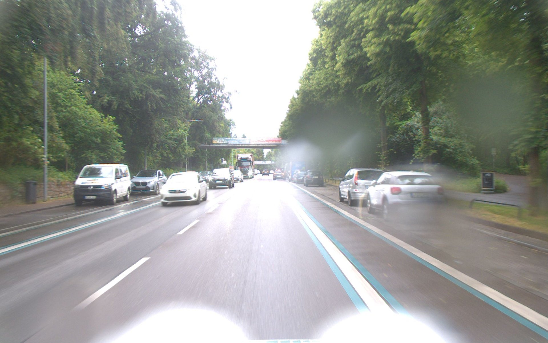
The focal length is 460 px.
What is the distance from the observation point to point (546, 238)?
32.5ft

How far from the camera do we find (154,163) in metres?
47.4

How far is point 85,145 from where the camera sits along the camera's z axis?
107 ft

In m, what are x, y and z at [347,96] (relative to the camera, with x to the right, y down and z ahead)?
(4.43, -4.44, 29.68)

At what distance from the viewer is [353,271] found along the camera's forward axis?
7.15 meters

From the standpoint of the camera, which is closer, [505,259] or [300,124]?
[505,259]

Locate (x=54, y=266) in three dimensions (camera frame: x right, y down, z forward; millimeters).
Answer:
(-3775, 1562, 7766)

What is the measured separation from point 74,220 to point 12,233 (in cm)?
295

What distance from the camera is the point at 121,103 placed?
36503 millimetres

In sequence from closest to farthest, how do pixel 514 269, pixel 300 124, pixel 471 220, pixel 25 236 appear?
pixel 514 269
pixel 25 236
pixel 471 220
pixel 300 124

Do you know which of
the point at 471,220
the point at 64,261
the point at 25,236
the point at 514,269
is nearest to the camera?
the point at 514,269

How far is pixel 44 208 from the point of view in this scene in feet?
66.9

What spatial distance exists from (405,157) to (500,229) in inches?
1365

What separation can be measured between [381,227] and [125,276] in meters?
7.75

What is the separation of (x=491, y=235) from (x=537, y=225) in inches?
41.4

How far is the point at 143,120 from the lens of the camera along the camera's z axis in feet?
128

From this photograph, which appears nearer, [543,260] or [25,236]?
[543,260]

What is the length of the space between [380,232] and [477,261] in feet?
12.0

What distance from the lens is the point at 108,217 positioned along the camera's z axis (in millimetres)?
16724

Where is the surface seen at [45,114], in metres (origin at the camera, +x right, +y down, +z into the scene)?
(-11.92, -2.64, 23.59)

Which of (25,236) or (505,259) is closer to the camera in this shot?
(505,259)

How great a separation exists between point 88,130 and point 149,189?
5509 millimetres

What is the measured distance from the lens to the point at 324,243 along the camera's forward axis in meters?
9.75
